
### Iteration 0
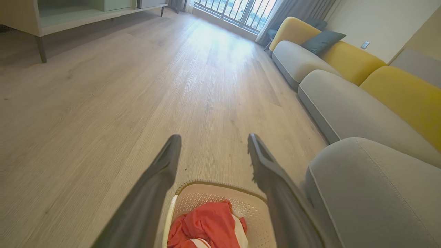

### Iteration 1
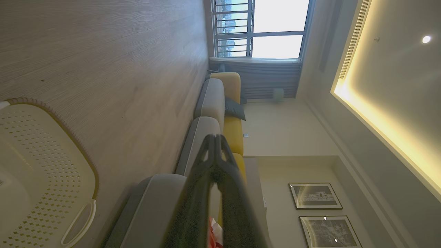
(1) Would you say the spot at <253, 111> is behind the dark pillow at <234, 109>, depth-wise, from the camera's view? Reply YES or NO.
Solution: YES
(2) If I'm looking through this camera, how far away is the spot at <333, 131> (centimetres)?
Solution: 353.5
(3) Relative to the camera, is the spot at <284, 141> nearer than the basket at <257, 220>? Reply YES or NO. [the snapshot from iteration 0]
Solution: NO
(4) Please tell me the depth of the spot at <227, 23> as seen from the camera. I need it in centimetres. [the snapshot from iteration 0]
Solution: 349.9
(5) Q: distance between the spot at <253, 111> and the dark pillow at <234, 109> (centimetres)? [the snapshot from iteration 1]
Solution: 108.0
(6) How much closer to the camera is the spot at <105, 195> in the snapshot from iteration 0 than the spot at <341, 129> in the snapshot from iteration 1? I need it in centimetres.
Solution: 285.8
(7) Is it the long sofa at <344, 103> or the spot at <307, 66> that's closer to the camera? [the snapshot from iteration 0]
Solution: long sofa at <344, 103>
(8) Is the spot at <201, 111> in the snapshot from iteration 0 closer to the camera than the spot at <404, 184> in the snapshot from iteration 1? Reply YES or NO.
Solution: YES
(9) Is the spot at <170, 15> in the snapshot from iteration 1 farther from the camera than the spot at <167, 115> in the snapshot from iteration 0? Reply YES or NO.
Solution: YES
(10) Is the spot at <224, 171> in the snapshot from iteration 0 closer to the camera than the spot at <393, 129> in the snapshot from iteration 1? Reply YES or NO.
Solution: YES
